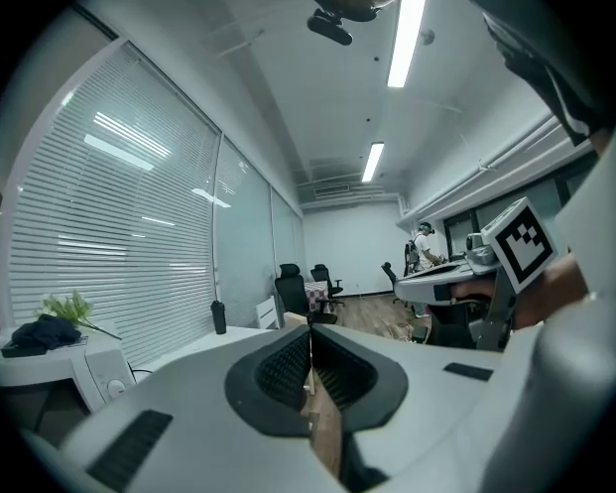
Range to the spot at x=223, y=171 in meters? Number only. 1.1
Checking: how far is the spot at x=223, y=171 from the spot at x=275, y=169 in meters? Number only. 1.4
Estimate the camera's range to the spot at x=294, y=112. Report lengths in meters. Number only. 1.8
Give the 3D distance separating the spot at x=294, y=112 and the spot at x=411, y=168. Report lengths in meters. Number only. 3.1
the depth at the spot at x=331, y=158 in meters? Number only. 2.9
